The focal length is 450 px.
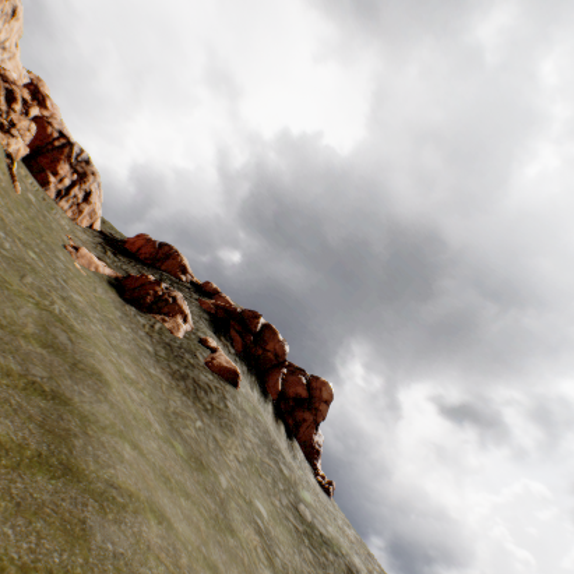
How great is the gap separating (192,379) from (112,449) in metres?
15.3

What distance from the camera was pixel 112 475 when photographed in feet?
35.8

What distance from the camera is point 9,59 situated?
200 feet

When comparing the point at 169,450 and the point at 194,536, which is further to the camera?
the point at 169,450

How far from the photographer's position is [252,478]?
23987 millimetres

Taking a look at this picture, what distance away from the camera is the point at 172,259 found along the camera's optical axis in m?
46.8

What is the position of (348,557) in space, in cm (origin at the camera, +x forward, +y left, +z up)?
(2627, -373, -1643)

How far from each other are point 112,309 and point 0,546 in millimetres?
21756

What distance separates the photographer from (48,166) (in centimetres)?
3809

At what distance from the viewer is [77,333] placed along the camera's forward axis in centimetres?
1788

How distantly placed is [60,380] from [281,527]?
48.4 feet

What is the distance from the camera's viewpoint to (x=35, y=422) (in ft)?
34.6

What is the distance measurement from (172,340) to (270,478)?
11.1 m

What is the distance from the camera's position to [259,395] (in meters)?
39.5

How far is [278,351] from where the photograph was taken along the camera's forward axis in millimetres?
42502

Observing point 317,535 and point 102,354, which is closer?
point 102,354

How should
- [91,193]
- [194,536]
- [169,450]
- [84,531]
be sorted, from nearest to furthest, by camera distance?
1. [84,531]
2. [194,536]
3. [169,450]
4. [91,193]

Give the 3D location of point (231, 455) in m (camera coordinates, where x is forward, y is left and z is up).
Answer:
(23.59, 2.92, -8.99)

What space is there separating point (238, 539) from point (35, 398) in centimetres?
983

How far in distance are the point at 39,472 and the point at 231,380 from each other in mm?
21842

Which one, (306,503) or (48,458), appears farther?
(306,503)

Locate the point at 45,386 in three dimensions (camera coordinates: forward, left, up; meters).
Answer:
(12.42, 6.46, -2.70)

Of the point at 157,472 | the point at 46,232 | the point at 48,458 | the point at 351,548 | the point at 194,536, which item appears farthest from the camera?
the point at 351,548
